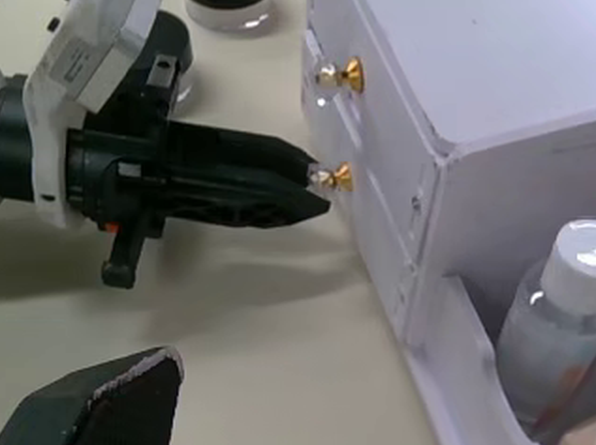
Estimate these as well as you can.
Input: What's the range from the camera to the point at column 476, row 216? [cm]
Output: Estimated at 23.9cm.
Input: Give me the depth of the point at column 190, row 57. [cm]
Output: Looks like 40.9cm.
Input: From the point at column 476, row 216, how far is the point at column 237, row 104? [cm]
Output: 20.3cm
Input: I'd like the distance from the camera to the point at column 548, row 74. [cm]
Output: It's 24.6cm away.
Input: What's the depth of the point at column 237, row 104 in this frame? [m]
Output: Roughly 0.412m.
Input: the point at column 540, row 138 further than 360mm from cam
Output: no
